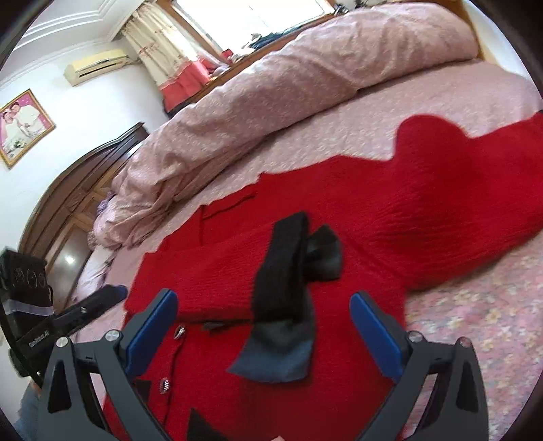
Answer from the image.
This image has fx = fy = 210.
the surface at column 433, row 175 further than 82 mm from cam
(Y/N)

Y

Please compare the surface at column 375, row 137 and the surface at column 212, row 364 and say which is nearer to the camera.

surface at column 212, row 364

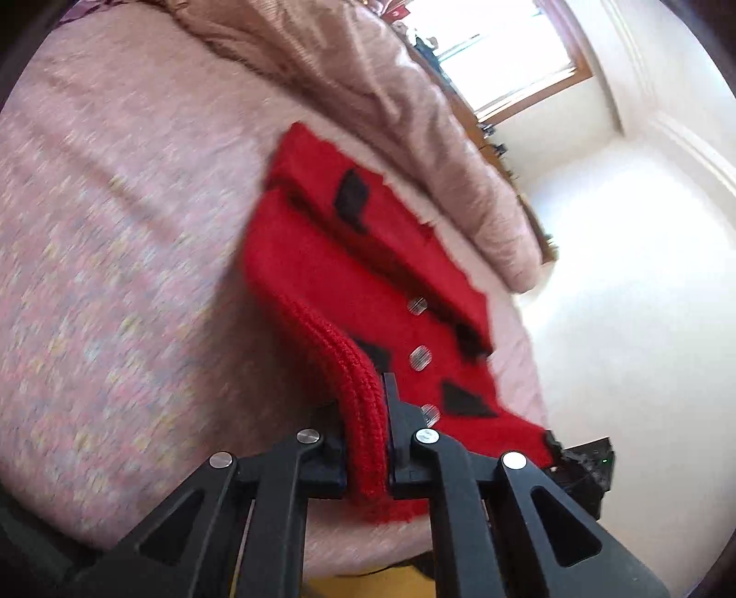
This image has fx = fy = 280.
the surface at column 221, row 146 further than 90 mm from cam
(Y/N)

Y

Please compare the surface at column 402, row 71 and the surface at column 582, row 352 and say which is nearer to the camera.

surface at column 402, row 71

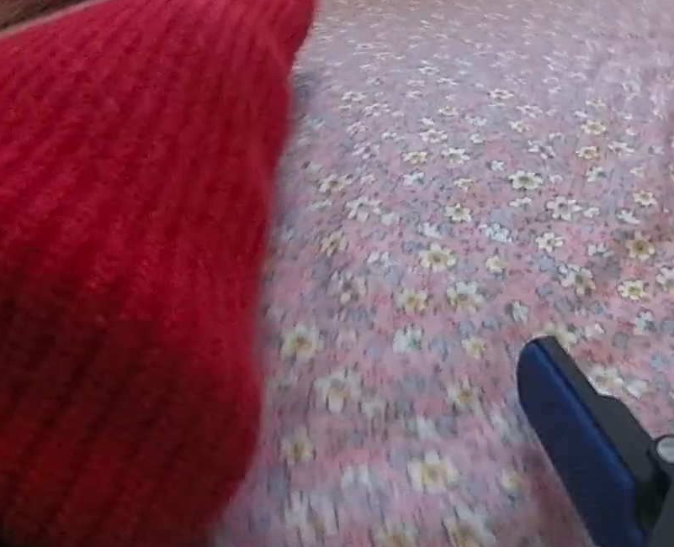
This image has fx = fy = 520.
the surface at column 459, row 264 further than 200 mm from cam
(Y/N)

N

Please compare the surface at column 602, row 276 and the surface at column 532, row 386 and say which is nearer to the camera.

surface at column 532, row 386

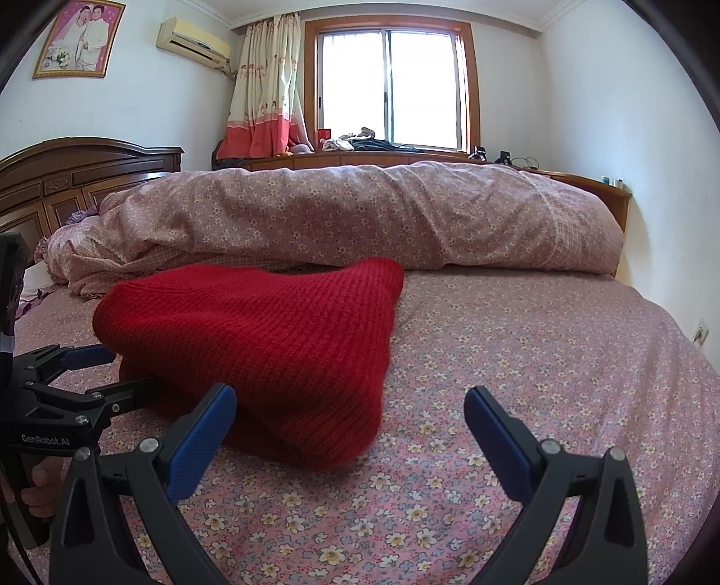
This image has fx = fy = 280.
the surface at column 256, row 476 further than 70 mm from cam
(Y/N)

Y

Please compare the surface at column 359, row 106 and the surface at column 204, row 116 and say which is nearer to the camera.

surface at column 204, row 116

